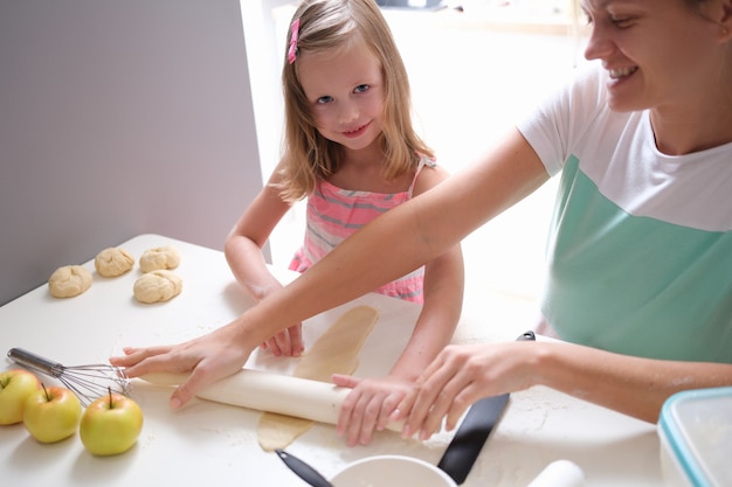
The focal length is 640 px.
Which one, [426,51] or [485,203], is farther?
[426,51]

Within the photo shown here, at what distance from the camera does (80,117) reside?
1.35 m

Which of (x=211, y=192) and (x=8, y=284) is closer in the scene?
(x=8, y=284)

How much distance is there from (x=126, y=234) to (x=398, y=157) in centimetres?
67

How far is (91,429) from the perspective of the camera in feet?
2.74

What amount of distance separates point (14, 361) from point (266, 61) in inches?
76.6

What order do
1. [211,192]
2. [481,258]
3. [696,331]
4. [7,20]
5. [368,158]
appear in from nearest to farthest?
[696,331]
[7,20]
[368,158]
[211,192]
[481,258]

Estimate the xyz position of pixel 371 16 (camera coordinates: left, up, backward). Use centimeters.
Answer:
(-1, 44, -124)

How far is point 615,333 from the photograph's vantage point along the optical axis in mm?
1063

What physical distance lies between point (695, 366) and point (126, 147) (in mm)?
1212

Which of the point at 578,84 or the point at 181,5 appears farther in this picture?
the point at 181,5

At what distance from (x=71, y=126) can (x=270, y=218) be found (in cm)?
45

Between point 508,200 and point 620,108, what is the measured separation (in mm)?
247

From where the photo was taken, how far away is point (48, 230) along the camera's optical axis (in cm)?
134

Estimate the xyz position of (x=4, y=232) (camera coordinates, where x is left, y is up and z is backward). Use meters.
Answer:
(0.72, 0.02, -1.27)

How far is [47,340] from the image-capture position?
1.12m

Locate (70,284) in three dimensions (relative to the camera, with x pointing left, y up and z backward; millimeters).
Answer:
(567, -79, -1237)

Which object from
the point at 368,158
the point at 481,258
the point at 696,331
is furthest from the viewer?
the point at 481,258

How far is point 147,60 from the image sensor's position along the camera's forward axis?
147 cm

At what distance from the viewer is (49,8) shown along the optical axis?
1.25 meters

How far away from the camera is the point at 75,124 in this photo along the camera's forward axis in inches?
52.9

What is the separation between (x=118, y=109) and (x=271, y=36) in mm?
1427

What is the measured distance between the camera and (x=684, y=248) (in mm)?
962
